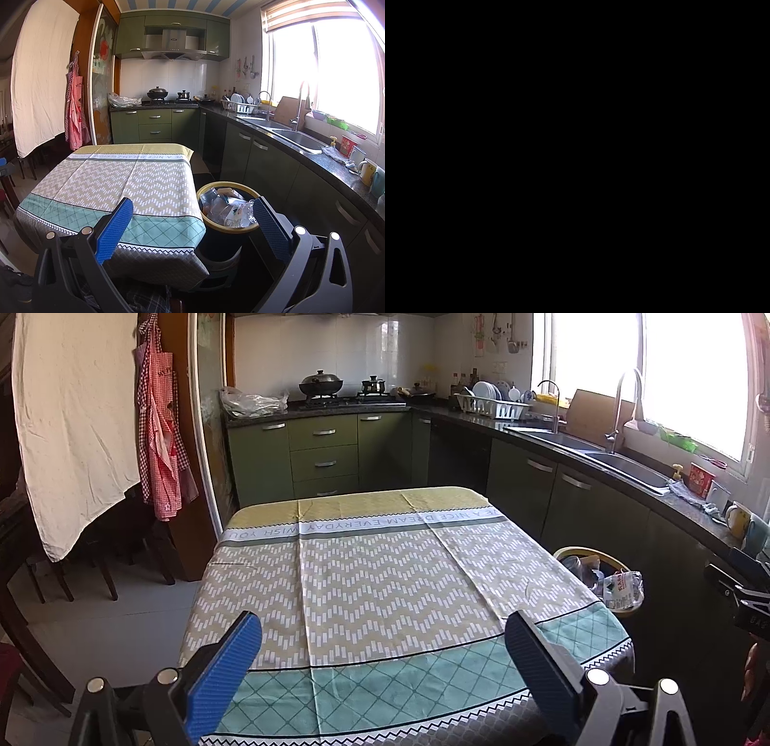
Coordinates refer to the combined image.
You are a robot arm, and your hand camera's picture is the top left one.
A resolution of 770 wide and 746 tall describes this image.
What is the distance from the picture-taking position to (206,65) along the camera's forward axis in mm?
2241

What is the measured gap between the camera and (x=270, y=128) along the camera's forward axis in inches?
34.22

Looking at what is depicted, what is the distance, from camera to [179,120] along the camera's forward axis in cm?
205.9

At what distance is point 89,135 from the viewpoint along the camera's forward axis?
4.319 feet

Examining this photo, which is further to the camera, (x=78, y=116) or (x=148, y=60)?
(x=148, y=60)

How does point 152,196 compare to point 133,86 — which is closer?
point 152,196

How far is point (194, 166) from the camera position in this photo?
2.031m

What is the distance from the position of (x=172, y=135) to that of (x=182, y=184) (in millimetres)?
1758

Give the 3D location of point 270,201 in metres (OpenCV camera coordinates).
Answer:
(0.438, 0.231, 0.711)

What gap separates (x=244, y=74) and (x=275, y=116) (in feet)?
3.013

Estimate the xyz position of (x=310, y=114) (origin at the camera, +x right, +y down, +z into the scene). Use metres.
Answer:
(0.958, -0.358, 0.872)

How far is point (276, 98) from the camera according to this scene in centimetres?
143.0

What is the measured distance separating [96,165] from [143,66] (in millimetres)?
2248

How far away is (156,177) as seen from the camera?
468mm

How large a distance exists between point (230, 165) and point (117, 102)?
1.673 m

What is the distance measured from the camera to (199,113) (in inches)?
80.93

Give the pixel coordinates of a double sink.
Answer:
(289, 135)

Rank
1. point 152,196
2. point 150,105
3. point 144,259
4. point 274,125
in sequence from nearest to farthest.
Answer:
point 144,259 → point 152,196 → point 274,125 → point 150,105
